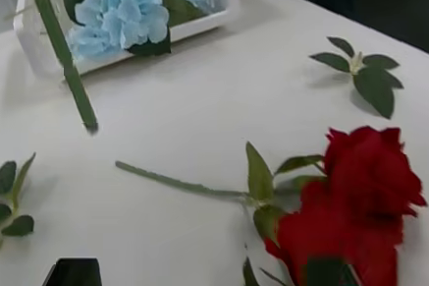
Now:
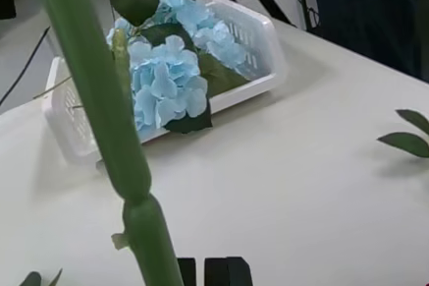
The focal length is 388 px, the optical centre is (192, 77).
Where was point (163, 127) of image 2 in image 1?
[127, 50]
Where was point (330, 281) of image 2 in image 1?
hidden
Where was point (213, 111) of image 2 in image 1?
[172, 40]
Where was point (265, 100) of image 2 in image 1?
[220, 33]
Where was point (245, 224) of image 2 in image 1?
[196, 122]
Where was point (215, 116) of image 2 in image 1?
[174, 44]
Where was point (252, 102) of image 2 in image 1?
[208, 35]
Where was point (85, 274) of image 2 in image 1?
[56, 162]
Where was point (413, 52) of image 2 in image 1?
[356, 10]
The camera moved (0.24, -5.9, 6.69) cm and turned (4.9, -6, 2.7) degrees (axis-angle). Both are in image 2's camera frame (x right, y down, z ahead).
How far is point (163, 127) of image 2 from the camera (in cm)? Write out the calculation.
Match in image 1: (127, 50)
Lens distortion: small
Without the rotation = (127, 50) rotated by (-4.9, 6, -2.7) degrees = (168, 85)
Parallax in y = 85 - 127 = -42 px
Pixels from centre = 85 - 77 = 8 px
Depth = (focal length · move down - pixels from centre · move ahead) / parallax = (388 · (-5.9) - 8 · 6.69) / (-42) = (-2289.2 - 53.52) / (-42) = -2342.72 / (-42) = 55.8 cm
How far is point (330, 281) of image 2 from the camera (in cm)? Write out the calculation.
Match in image 1: hidden, so can't triangulate
Depth ≈ 32.4 cm
